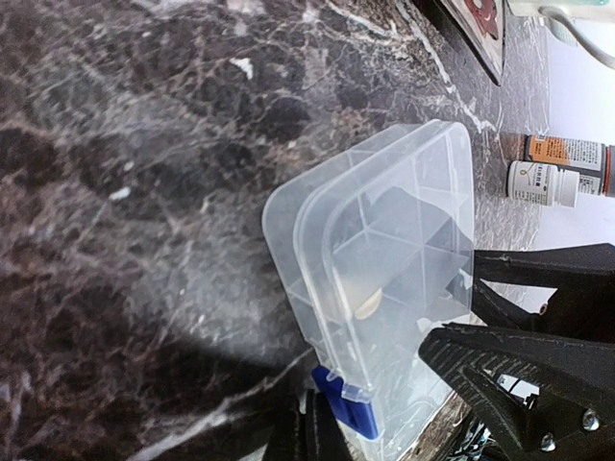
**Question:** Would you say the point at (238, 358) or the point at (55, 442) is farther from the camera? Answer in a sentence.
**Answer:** That's the point at (238, 358).

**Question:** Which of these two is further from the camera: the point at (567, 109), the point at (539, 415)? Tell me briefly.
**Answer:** The point at (567, 109).

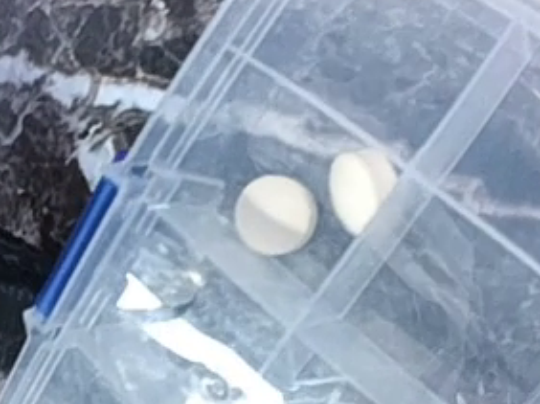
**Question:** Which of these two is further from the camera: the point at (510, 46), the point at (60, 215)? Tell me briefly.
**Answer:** The point at (60, 215).

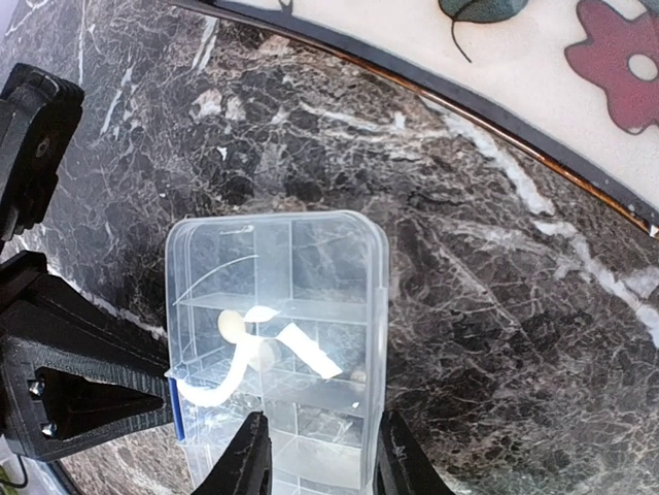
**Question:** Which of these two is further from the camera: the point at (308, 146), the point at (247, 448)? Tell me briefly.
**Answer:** The point at (308, 146).

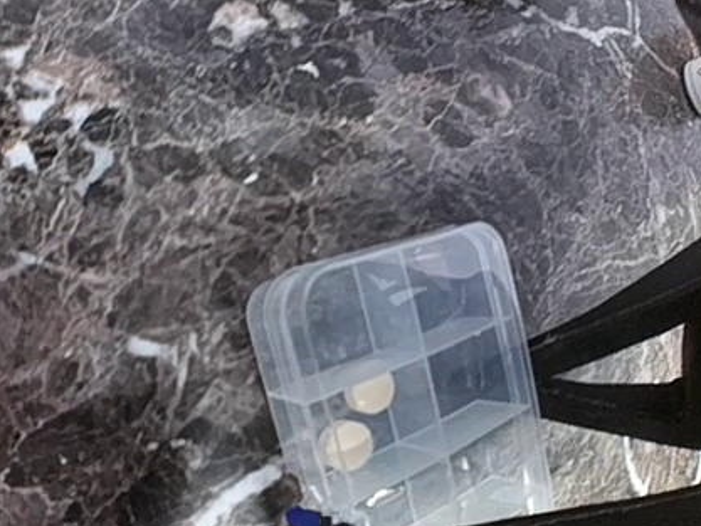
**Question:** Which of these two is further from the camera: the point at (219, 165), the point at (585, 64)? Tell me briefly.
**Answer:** The point at (585, 64).

